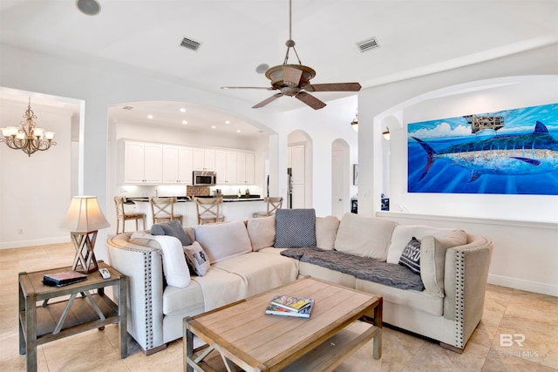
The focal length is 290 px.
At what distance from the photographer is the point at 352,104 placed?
7406mm

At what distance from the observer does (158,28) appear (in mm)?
3301

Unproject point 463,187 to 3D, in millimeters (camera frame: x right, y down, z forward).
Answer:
(2927, 28, 4637)

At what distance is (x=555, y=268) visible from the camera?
3.43 metres

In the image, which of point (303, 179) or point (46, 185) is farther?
point (303, 179)

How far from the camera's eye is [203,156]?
827 cm

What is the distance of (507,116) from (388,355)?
3.95 m

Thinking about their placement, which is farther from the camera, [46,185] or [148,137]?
[148,137]

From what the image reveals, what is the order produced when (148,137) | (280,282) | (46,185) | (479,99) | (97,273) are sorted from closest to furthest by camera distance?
1. (97,273)
2. (280,282)
3. (479,99)
4. (46,185)
5. (148,137)

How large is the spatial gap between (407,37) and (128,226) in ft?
22.2

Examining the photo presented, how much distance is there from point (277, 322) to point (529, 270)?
356cm

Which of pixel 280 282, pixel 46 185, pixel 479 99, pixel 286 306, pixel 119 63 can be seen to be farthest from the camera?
pixel 46 185

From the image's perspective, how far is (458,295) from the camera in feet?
7.45

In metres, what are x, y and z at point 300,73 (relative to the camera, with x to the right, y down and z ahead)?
(0.17, -0.87, 2.27)

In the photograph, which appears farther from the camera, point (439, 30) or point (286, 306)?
point (439, 30)

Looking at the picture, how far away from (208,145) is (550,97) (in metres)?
7.41

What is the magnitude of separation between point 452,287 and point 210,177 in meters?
6.91

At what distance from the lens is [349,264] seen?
3.03 metres

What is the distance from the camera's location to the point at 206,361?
1822 millimetres

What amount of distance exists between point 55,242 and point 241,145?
17.9 ft

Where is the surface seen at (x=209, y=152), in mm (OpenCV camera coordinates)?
(-1993, -978, 8398)

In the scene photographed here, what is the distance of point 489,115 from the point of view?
4414 mm

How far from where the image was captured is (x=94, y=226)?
2404 mm
